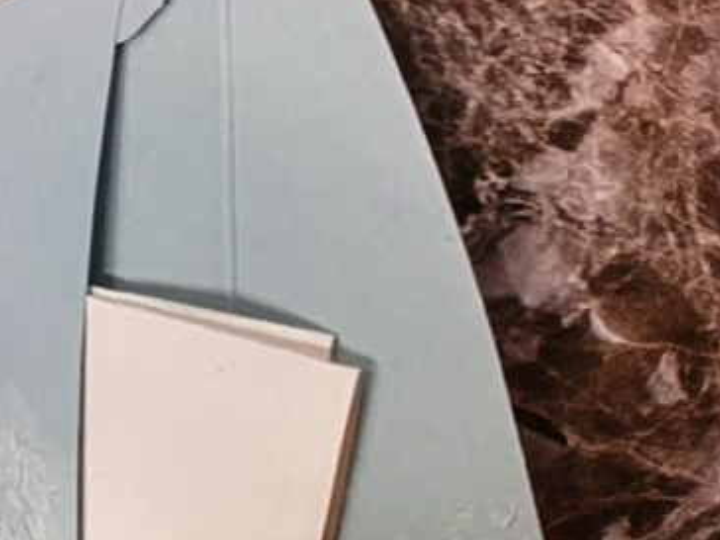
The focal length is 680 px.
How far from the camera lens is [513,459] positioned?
0.086 meters

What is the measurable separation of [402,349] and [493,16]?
4.6cm

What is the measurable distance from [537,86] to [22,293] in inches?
3.30

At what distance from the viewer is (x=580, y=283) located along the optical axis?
3.36 inches

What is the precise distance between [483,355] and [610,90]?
38 mm

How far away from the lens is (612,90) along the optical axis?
0.083m

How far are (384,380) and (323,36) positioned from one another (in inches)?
1.85

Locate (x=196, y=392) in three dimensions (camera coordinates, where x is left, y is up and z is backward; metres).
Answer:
(0.023, -0.017, -0.091)

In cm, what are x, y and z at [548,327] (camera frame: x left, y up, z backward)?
(-2.5, -0.7, -8.6)

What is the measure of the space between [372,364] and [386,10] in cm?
4.8

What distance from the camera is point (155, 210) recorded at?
3.73 inches

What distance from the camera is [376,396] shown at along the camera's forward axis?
0.288ft

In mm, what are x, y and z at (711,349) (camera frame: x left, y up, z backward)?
(-47, -9, -82)

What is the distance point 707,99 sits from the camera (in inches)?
3.17

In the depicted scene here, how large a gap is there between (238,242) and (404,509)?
0.043 m

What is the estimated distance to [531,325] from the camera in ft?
0.285

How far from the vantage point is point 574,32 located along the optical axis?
0.084 meters

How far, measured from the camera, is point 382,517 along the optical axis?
0.287 ft
